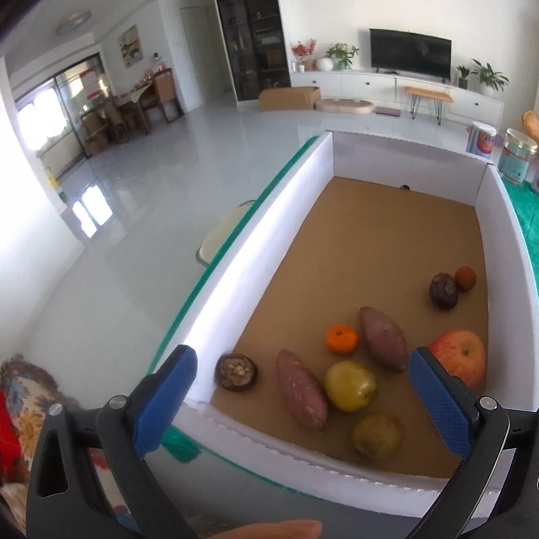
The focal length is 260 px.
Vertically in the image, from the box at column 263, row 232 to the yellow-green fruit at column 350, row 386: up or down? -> Down
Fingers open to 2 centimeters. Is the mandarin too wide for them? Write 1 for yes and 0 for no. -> 1
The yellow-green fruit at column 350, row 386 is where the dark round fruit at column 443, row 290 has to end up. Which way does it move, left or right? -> Left
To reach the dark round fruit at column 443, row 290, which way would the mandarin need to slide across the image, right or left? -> Right
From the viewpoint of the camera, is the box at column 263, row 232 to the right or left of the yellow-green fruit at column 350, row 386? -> Left
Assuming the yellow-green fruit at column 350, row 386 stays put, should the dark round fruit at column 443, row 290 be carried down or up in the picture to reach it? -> Down
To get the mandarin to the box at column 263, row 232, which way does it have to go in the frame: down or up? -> Up
